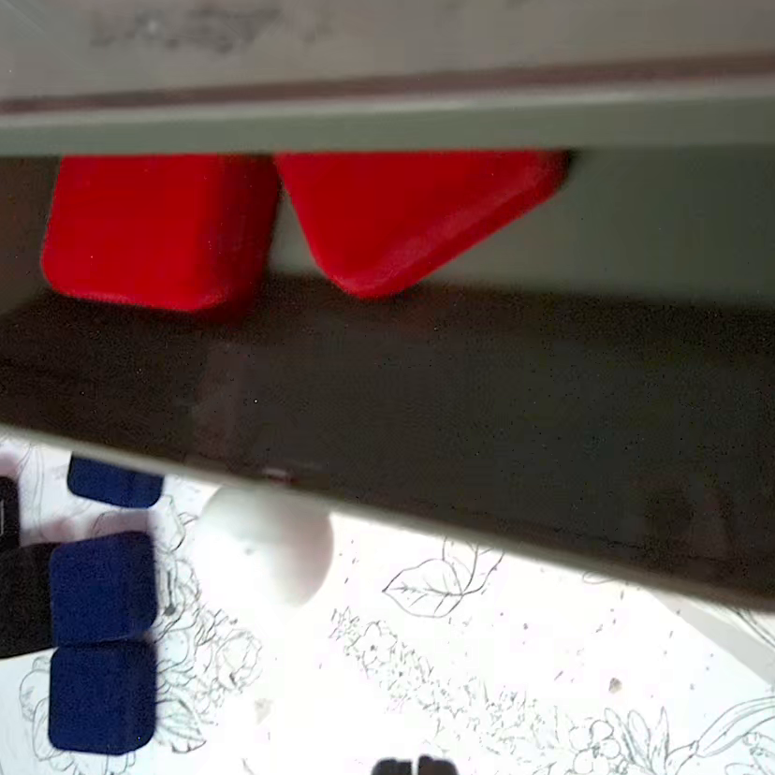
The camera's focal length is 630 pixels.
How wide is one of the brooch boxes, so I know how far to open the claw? about 6.1 cm
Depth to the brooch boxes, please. about 34.9 cm
